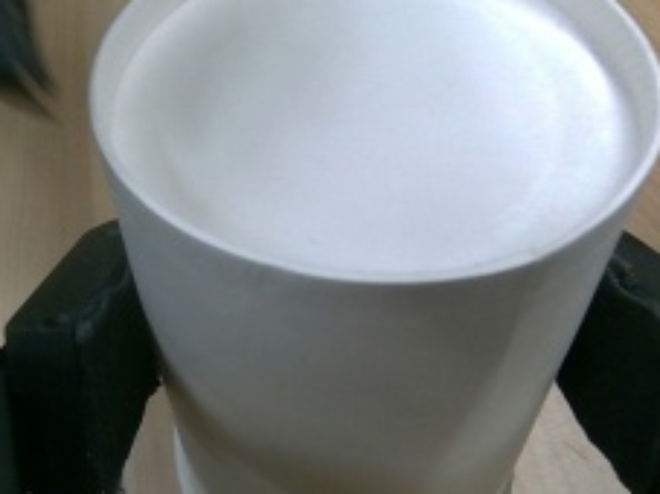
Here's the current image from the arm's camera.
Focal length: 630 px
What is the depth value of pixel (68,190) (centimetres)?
24.9 centimetres
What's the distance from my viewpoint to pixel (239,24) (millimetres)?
62 millimetres
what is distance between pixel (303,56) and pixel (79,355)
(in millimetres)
37 millimetres
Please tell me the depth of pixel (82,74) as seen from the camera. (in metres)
0.291 metres
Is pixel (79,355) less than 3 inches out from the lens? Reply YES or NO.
YES
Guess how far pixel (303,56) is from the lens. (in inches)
2.4 inches
